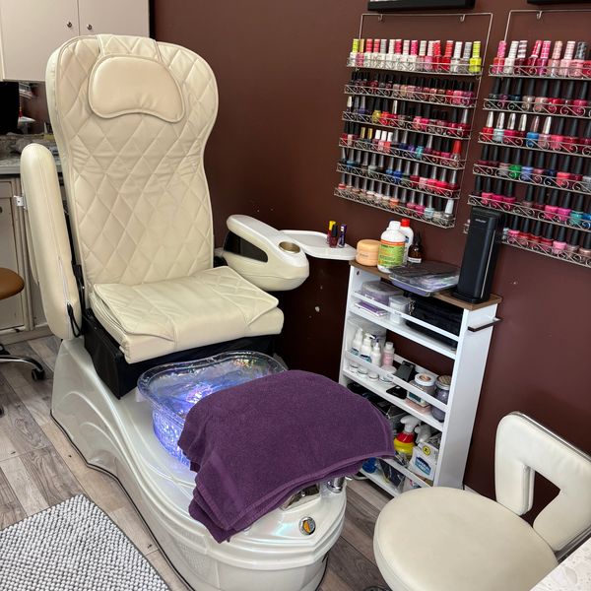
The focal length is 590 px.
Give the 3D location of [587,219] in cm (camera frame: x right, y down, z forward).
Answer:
(78, -20, 157)

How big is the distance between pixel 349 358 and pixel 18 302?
180 centimetres

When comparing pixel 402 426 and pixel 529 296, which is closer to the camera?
pixel 529 296

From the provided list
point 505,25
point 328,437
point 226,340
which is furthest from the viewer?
point 226,340

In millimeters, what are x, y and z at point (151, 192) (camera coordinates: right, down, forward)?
(-548, -391, 2242)

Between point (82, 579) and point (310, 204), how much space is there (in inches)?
62.6

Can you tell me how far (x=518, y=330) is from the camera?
1840 mm

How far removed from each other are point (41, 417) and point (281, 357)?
1087mm

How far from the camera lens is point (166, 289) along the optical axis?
7.04 ft

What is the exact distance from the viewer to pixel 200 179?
2350mm

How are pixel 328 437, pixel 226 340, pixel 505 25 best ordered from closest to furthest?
pixel 328 437 < pixel 505 25 < pixel 226 340

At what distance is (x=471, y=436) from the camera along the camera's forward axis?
2039 millimetres

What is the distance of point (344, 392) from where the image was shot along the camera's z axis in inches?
61.7

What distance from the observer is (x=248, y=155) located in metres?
2.76

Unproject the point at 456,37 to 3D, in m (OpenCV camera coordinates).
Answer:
(0.50, -0.80, 1.84)

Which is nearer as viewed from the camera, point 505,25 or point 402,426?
point 505,25

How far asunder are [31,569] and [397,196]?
64.3 inches

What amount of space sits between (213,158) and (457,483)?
1.91 m

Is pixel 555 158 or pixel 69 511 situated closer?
pixel 555 158

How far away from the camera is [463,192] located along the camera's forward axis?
1907 mm

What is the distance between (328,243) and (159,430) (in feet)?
3.05

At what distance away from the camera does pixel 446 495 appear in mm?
1485

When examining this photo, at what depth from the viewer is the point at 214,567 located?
5.18 ft
